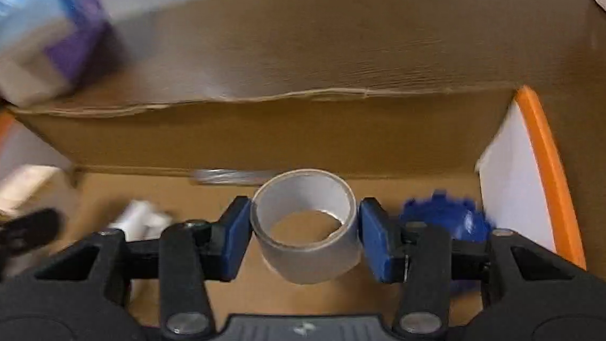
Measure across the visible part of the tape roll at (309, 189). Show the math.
Real size ≈ 4.4 cm
Opposite edges: (300, 169), (309, 283)
Size in the image = √((309 - 300)² + (283 - 169)²) = 114 px
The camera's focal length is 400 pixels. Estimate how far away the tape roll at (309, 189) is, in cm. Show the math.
Distance from the camera = focal length × real size / size in the image = 400 × 4.4 / 114 = 15.4 cm
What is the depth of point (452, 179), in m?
0.21
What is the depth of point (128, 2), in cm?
233.8
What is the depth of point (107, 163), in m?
0.27
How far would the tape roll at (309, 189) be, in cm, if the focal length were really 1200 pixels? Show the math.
Distance from the camera = focal length × real size / size in the image = 1200 × 4.4 / 114 = 46.3 cm
